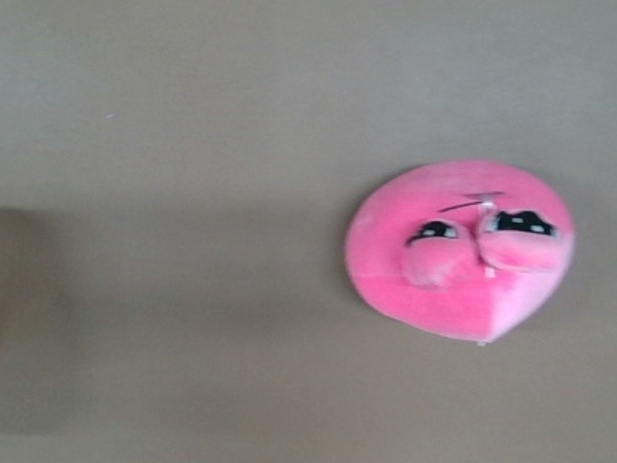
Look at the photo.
Input: Please identify which of the toy at pixel (459, 253) and the surface at (181, 224) is nearest the camera.
a: the toy at pixel (459, 253)
b: the surface at (181, 224)
Output: a
Input: Looking at this photo, what's the depth of the surface at (503, 438)?
a: 590 millimeters
b: 275 millimeters
c: 60 millimeters
d: 128 millimeters
Output: a
Input: What's the depth to the surface at (152, 2)?
a: 356 millimeters
b: 561 millimeters
Output: b
Input: Give me the range from the camera to the surface at (12, 299).
a: 884 millimeters
b: 624 millimeters
Output: b
Input: Give me the range from the camera to the surface at (52, 134).
a: 315 millimeters
b: 591 millimeters
Output: b
Input: What distance is the surface at (459, 391) from the camera at?
a: 4171 millimeters
b: 2170 millimeters
c: 1129 millimeters
d: 587 millimeters
Output: d
